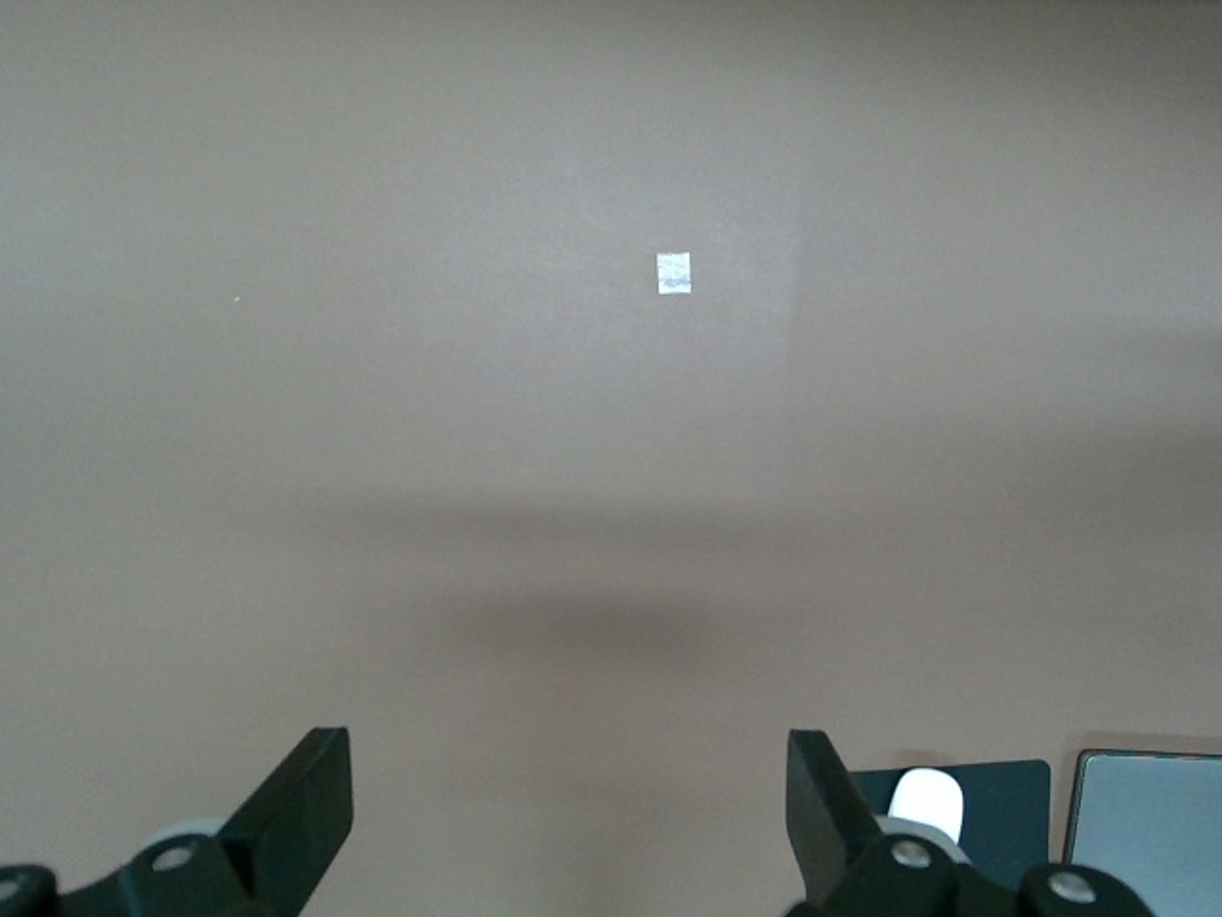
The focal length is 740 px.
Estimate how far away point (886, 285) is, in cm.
55.5
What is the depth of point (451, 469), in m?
0.57
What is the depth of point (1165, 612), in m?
0.59
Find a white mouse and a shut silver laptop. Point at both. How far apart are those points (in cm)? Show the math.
White mouse: at (923, 793), depth ~ 59.7 cm
Shut silver laptop: at (1148, 831), depth ~ 60.8 cm
Gap across the image ~ 19.5 cm
Depth gap = 60.8 - 59.7 = 1.1 cm
Straight-line distance = sqrt(gap across the image**2 + depth gap**2) = sqrt(19.5**2 + 1.1**2) = 19.5 cm
